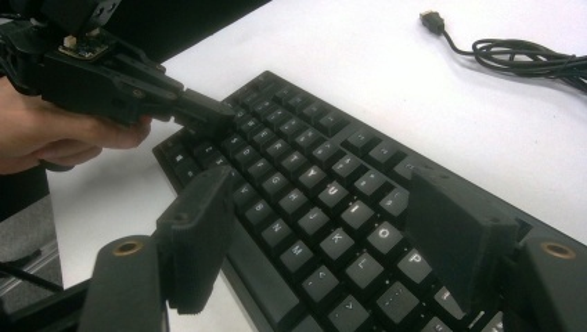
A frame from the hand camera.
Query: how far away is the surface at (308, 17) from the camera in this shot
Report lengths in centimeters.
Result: 38.9 cm.
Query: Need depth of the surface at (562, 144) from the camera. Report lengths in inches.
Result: 7.0 in.
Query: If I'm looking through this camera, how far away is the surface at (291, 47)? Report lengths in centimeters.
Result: 34.5 cm.
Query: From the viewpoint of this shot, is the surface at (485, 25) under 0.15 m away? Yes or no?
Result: No.
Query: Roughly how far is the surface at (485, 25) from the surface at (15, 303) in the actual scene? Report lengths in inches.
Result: 58.8 in.
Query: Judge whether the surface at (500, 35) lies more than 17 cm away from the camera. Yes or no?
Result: Yes.
